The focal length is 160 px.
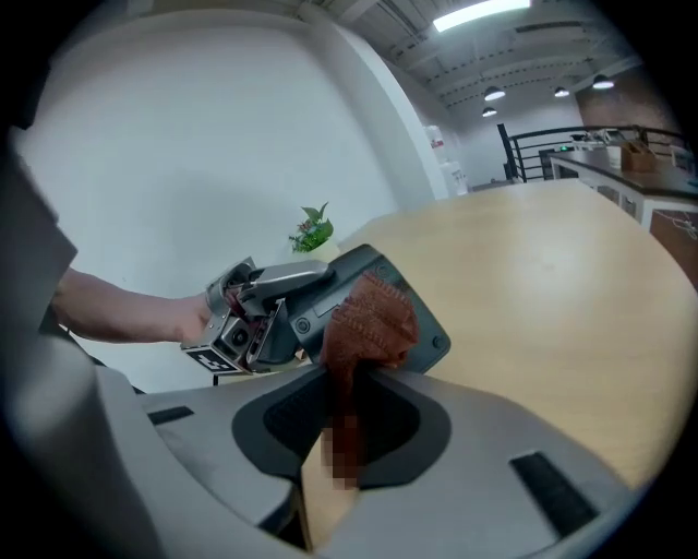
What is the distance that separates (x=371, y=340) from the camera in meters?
0.092

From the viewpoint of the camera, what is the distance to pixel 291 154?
2.130ft

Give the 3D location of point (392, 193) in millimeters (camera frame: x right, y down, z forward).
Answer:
(348, -663, 1168)

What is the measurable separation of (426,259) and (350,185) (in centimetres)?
76.5

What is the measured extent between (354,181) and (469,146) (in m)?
5.980

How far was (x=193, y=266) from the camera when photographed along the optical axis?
17.31 inches

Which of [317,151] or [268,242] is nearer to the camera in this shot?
[268,242]

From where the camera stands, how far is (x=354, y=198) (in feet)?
2.970

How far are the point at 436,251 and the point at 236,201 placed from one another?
0.687 metres

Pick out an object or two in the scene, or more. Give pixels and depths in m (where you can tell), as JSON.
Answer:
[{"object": "reddish-brown cloth", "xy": [371, 322], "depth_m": 0.094}, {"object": "calculator", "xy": [425, 329]}]

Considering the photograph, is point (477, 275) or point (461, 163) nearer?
point (477, 275)

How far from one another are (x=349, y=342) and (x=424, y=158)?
150.5 centimetres

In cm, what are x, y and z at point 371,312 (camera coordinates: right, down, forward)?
(1.4, 2.0, 9.5)

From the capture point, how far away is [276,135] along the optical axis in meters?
0.593

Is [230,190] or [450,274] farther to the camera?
[230,190]

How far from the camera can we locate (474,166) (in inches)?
153.83

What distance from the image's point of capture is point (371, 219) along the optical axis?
96.7 centimetres

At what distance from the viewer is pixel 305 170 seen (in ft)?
2.303
